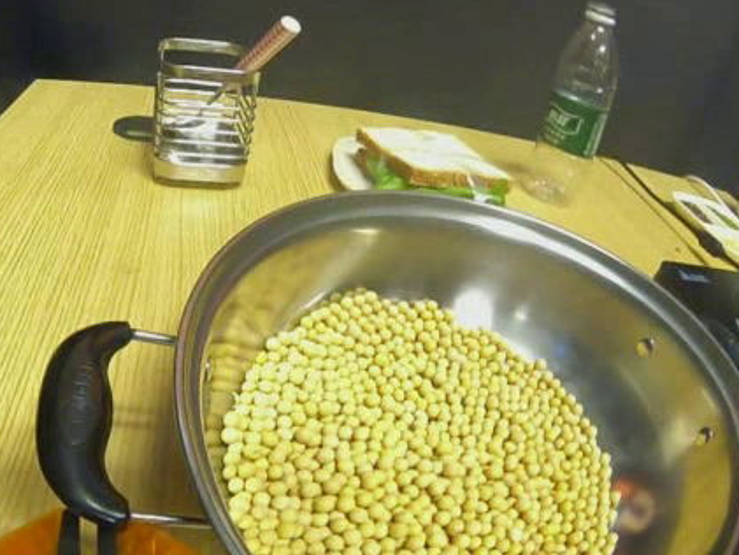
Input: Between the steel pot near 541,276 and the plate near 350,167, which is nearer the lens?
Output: the steel pot
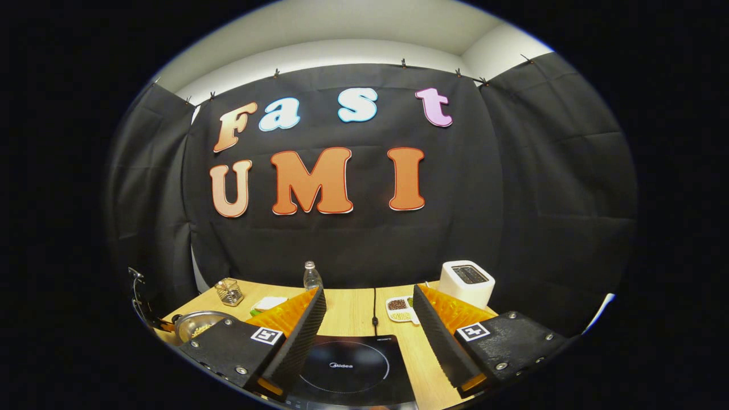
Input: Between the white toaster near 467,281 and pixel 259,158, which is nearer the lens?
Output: the white toaster near 467,281
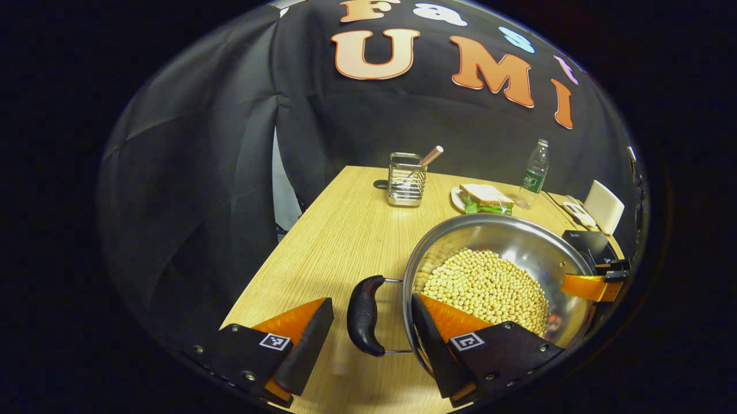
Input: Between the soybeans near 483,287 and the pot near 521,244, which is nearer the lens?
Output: the soybeans
